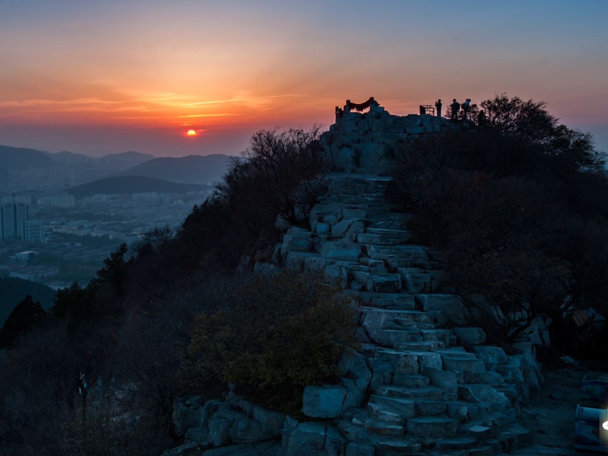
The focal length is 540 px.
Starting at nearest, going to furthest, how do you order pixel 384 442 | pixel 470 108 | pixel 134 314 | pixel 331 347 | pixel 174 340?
1. pixel 384 442
2. pixel 331 347
3. pixel 174 340
4. pixel 134 314
5. pixel 470 108

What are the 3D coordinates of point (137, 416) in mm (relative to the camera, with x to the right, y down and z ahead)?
(-4215, 4769, 13423)

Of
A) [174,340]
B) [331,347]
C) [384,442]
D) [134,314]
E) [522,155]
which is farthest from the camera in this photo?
[522,155]

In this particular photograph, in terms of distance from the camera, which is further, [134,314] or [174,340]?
[134,314]

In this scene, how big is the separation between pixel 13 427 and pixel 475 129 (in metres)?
24.0

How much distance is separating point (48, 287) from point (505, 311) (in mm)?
70030

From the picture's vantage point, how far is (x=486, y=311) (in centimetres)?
1507

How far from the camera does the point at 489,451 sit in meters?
10.2

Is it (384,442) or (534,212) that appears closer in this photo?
(384,442)

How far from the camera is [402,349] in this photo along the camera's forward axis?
497 inches

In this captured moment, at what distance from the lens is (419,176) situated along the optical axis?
21.7m

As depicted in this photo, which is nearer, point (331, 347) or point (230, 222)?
point (331, 347)

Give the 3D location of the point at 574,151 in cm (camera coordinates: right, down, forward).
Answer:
(1533, -433, 3152)

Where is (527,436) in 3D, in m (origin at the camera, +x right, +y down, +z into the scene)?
(4.36, 4.08, 10.80)

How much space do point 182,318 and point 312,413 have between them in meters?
5.56

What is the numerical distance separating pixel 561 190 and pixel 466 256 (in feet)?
36.9

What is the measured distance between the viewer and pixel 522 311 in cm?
1594

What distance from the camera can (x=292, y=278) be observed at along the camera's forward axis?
45.5 ft

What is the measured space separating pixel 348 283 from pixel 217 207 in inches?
601

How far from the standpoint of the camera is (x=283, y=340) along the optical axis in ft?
38.8

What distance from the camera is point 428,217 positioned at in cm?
1906

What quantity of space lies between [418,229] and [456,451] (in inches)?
391

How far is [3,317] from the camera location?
60056mm
